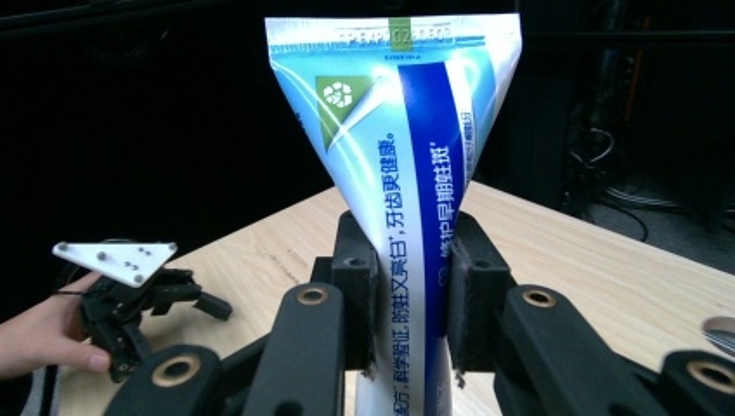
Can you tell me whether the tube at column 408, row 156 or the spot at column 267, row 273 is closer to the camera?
tube at column 408, row 156
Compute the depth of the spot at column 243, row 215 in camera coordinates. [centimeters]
109.0
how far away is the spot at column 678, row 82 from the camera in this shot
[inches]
52.5
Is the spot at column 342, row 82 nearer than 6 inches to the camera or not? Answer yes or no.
yes
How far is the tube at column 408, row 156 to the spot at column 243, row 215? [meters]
1.074
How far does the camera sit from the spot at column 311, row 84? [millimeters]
81
